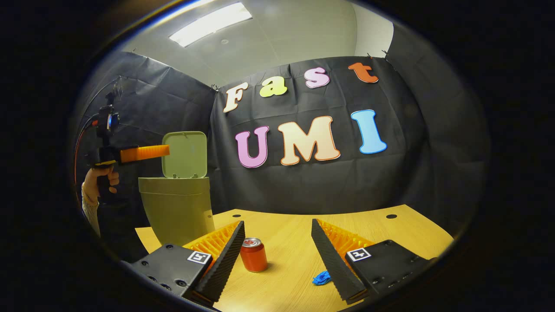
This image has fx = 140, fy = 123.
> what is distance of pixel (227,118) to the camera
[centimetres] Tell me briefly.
The camera sees pixel (227,118) at a depth of 111.2 centimetres.
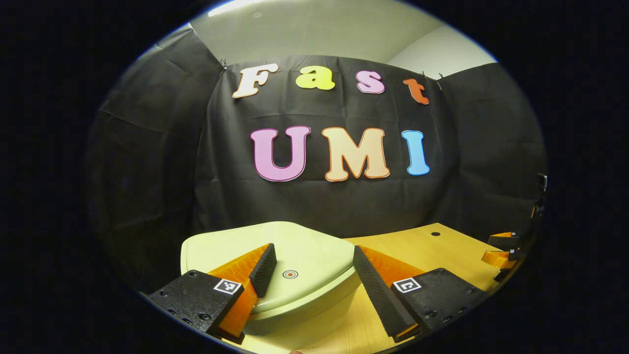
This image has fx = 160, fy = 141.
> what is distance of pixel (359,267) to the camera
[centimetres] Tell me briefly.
The camera sees pixel (359,267) at a depth of 11.6 centimetres.
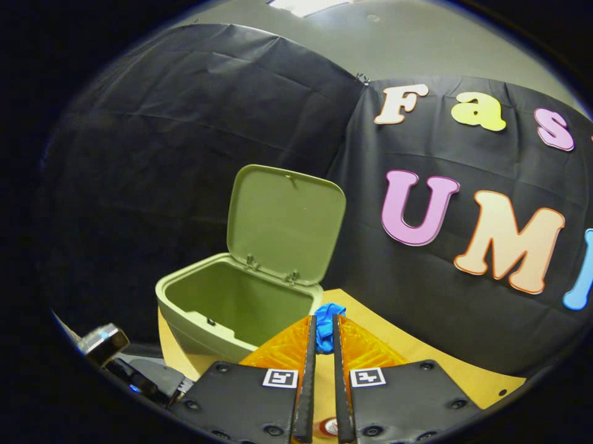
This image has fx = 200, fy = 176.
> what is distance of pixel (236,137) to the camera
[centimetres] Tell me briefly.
The camera sees pixel (236,137) at a depth of 69.5 centimetres.
